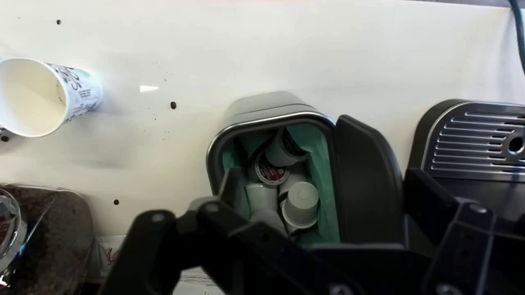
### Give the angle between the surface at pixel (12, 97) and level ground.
roughly 86 deg

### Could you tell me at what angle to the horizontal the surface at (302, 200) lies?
roughly 42 deg

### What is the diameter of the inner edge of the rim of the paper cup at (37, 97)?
roughly 78 millimeters

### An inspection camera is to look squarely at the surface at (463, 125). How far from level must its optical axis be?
roughly 85 deg

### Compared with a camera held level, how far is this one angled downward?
roughly 75 deg

